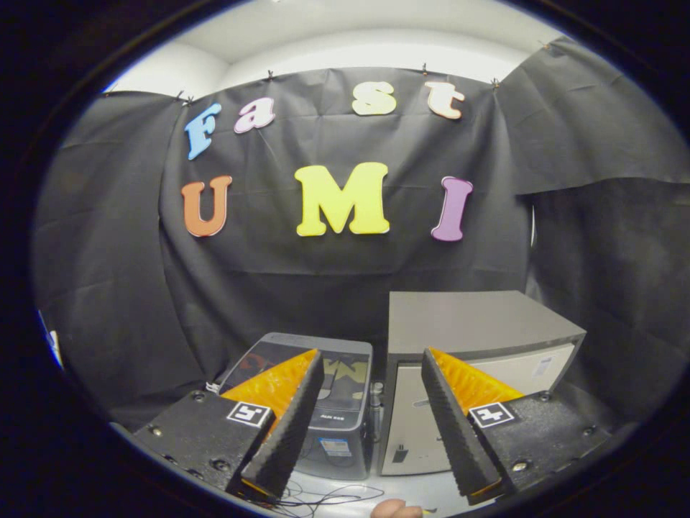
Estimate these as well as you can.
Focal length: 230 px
The grey cabinet at (479,327) or point (444,208), which one's closer? Answer in JSON.
Answer: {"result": "grey cabinet at (479,327)"}
Which is the closer of the two, point (299,334) or point (477,229)? Answer in JSON.
Answer: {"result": "point (477,229)"}
What is the depth value of point (415,153)? (in mm) Answer in JSON.
Answer: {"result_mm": 795}
Which lies at the greater depth: point (411,414) or point (525,180)? Answer in JSON.
Answer: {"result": "point (525,180)"}
In the actual world, point (444,208) is how far from the grey cabinet at (479,327)? (in mm) Answer in JSON.
Answer: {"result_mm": 627}
Give me the range from the camera to point (487,271). (in mm) Answer in JSON.
Answer: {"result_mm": 806}
Give the 3D distance separating point (525,180) and point (477,229). (in mm) Answer in JSON.
Answer: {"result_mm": 326}
How far from point (299,334) is point (487,271)? (in mm) Answer in JSON.
Answer: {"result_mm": 881}
